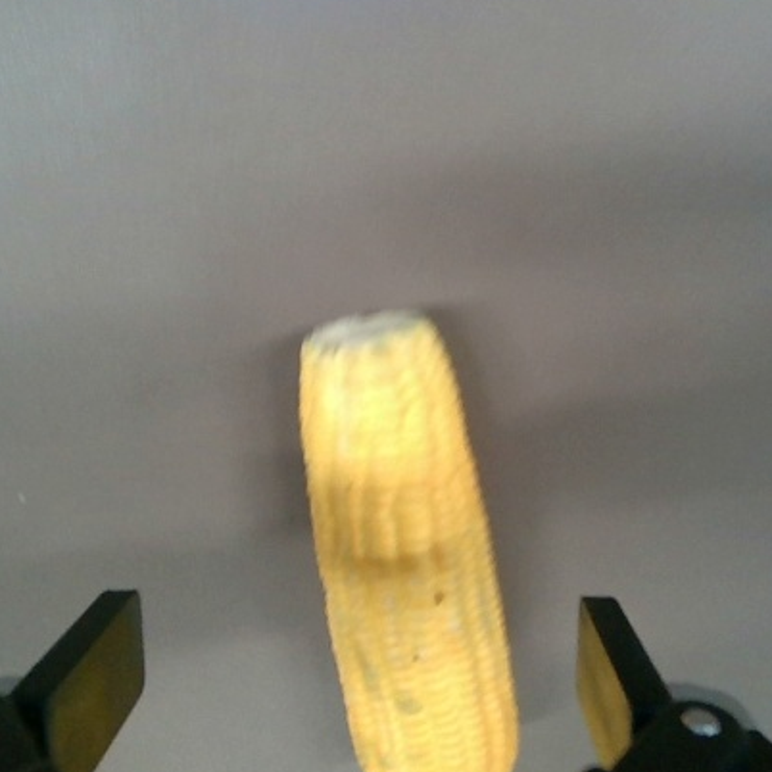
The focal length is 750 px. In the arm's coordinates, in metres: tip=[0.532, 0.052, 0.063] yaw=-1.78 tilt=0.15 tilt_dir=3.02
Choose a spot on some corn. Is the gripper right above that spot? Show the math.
Corn: pixel (402, 571)
Spot straight below the gripper: (370, 546)
Offset right in the image: about 0.008 m
Offset up in the image: about -0.007 m
Image right, in the arm's axes = (cos(yaw), sin(yaw)) = (cos(-1.78), sin(-1.78)) = (-0.208, -0.978)
Image up, in the arm's axes = (-sin(yaw), cos(yaw)) = (0.978, -0.208)
Move = offset right * image right + offset up * image up = 0.008 * (-0.208, -0.978) + (-0.007) * (0.978, -0.208) = (-0.009, -0.006) m
Target = tip + move = (0.532, 0.052) + (-0.009, -0.006) = (0.523, 0.046) m
Length of the move = sqrt((-0.009)^2 + (-0.006)^2) = 0.011 m
Lined up (within 0.02 m)? 0.011 < 0.02, so yes
